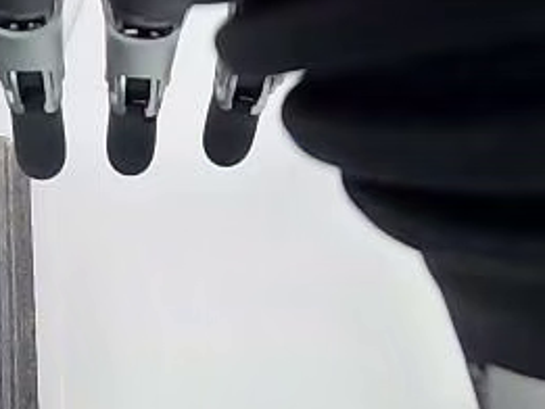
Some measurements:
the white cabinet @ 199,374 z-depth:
0.346 m.
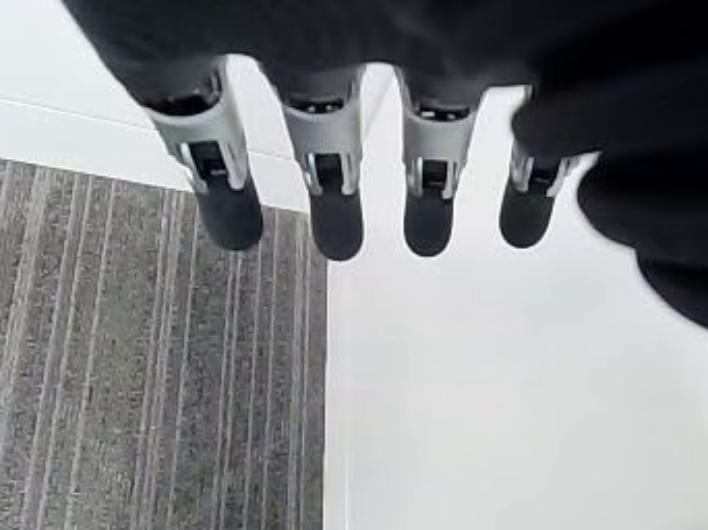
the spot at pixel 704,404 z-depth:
0.187 m.
